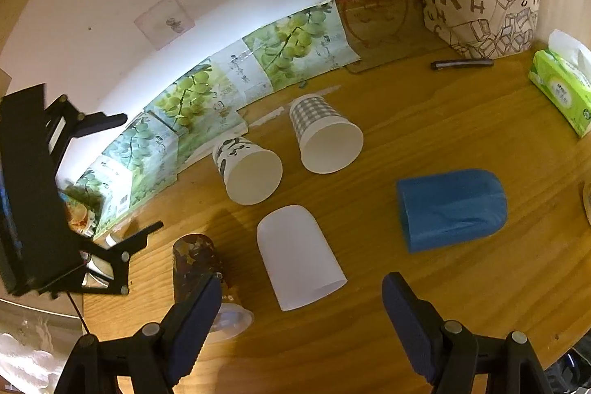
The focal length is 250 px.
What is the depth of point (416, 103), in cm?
29.4
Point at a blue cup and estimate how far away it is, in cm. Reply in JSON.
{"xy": [450, 209], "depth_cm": 18.3}
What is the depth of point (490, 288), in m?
0.19
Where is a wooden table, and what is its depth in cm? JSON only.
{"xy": [340, 350], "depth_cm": 22.6}
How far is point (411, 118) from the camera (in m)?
0.29
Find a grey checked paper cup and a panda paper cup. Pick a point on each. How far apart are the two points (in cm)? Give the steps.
Grey checked paper cup: pixel (324, 138), depth ≈ 25.6 cm
Panda paper cup: pixel (246, 172), depth ≈ 27.9 cm
Offset across the image ≈ 9.2 cm
Depth offset = 27.9 − 25.6 = 2.3 cm
Straight-line distance = √(offset across the image² + depth offset²) = √(9.2² + 2.3²) = 9.5 cm
